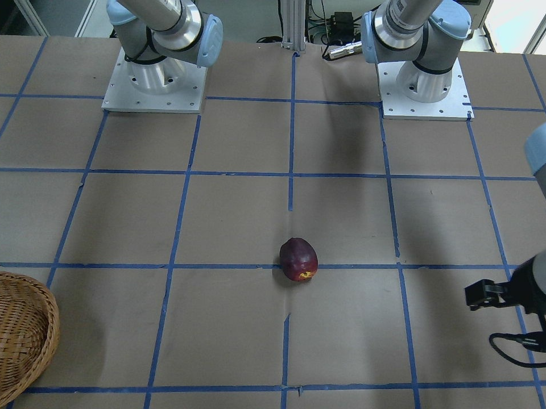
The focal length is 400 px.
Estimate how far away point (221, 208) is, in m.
0.92
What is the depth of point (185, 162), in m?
0.98
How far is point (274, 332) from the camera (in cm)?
78.3
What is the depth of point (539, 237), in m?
0.91
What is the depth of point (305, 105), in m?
1.09
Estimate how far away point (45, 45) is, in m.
1.16
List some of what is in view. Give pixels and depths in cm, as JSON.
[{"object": "black power adapter", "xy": [341, 26], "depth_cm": 223.2}, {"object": "aluminium frame post", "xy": [293, 11], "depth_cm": 108.6}]
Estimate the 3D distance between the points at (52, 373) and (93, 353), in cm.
7.2
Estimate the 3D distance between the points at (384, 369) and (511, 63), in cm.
99.5
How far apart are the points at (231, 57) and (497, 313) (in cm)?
97.5
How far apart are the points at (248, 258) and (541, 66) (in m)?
1.06
